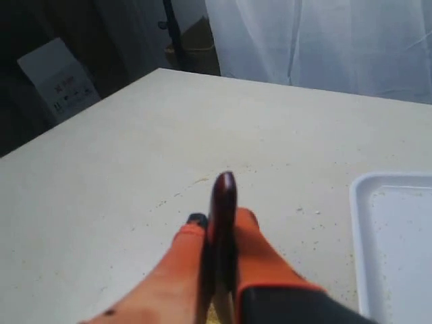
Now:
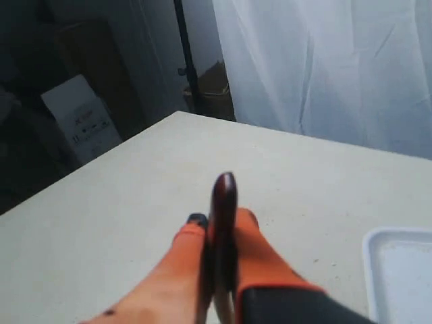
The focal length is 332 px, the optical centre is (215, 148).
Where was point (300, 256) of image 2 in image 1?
[282, 205]
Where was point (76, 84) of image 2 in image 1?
[54, 47]
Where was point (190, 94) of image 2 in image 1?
[172, 51]
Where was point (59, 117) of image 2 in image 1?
[39, 83]
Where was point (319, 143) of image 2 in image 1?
[307, 92]
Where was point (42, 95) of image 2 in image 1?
[18, 60]
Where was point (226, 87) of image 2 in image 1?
[210, 42]
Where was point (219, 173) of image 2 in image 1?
[200, 127]
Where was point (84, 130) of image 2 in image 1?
[65, 97]
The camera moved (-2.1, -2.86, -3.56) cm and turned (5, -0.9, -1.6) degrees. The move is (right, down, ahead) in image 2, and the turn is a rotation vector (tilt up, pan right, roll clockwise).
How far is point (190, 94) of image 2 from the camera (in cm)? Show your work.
Match in image 1: (172, 51)
Lens distortion: small
With the camera's turn undone = (172, 51) rotated by (-5, 0.9, 1.6) degrees = (180, 81)
Disparity in y = 81 − 94 = -13 px
Pixels from centre = 81 − 148 = -67 px
Depth = (focal length × move down − pixels from centre × move ahead) ÷ disparity = (332 × (-2.86) − (-67) × (-3.56)) ÷ (-13) = (-949.52 − 238.52) ÷ (-13) = -1188.04 ÷ (-13) = 91.4 cm
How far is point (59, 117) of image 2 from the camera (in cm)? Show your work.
Match in image 1: (39, 83)
Lens distortion: small
With the camera's turn undone = (39, 83) rotated by (-5, 0.9, 1.6) degrees = (49, 108)
Disparity in x = 49 − 59 = -10 px
Pixels from centre = 49 − 215 = -166 px
Depth = (focal length × move right − pixels from centre × move ahead) ÷ disparity = (332 × (-2.1) − (-166) × (-3.56)) ÷ (-10) = (-697.2 − 590.96) ÷ (-10) = -1288.16 ÷ (-10) = 128.8 cm
